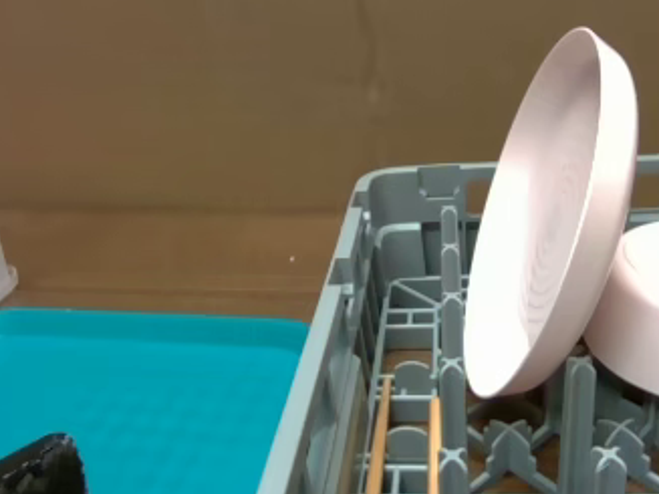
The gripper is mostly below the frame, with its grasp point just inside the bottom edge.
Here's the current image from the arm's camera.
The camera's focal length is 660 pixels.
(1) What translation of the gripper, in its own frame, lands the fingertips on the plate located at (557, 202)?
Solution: right by 86 mm, down by 61 mm and forward by 256 mm
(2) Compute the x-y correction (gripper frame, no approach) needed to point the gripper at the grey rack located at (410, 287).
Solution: right by 10 mm and down by 161 mm
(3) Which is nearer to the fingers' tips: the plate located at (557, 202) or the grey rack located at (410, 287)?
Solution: plate
